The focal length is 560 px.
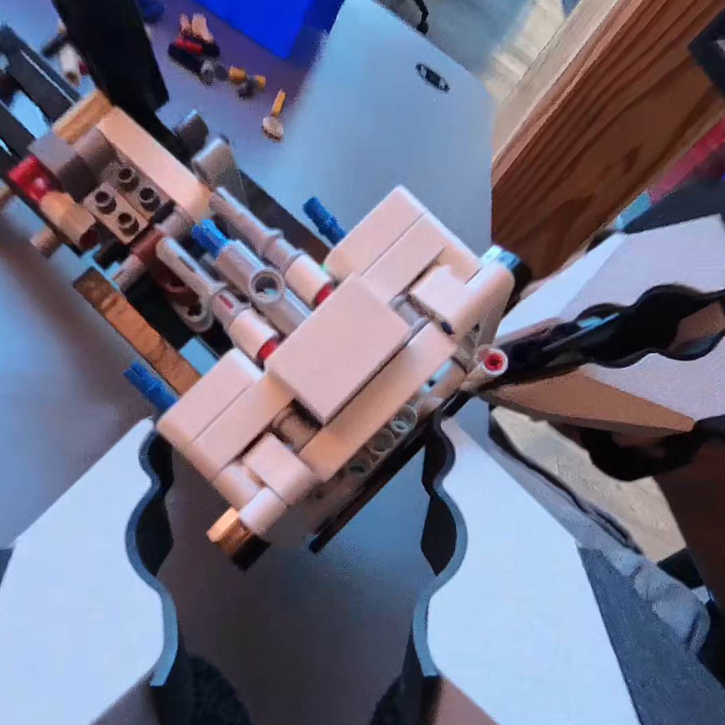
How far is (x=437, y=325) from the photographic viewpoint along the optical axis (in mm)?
119

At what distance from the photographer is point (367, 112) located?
16.84 inches

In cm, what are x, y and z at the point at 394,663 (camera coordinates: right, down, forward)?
(1.0, 10.1, 16.8)

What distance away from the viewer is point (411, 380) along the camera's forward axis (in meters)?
0.114

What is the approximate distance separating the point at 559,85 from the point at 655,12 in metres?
0.100

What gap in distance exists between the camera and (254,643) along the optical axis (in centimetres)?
14.8

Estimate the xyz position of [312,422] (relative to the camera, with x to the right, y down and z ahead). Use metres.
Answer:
(-0.011, 0.014, 0.111)

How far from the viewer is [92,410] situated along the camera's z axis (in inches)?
6.68

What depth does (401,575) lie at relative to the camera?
19.3 cm

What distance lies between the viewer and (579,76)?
73.5cm

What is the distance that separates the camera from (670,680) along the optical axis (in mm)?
68

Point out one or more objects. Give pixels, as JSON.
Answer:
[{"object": "red pin", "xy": [493, 363]}]
